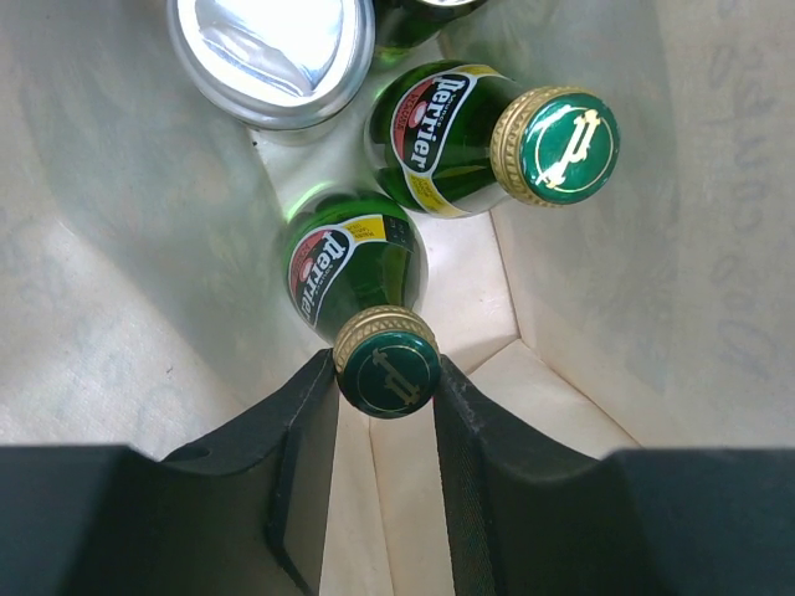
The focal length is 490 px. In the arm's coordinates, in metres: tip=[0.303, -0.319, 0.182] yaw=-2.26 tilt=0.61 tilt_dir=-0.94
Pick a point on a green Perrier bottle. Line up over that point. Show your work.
Green Perrier bottle: at (460, 137)
Going straight down, the gripper lands at: (383, 361)
Gap right in the picture ≈ 0.027 m
Gap up in the picture ≈ 0.066 m
Picture right, in the arm's axes = (cos(yaw), sin(yaw)) = (cos(-2.26), sin(-2.26)) = (-0.636, -0.772)
Picture up, in the arm's axes = (-sin(yaw), cos(yaw)) = (0.772, -0.636)
Move = gap right · picture right + gap up · picture up = 0.027 · (-0.636, -0.772) + 0.066 · (0.772, -0.636) = (0.034, -0.063) m
Target = tip + move = (0.303, -0.319) + (0.034, -0.063) = (0.337, -0.382) m
Distance to move = √(0.034² + (-0.063)²) = 0.072 m
Lined up before moving (within 0.02 m)? 0.072 ≥ 0.02, so no
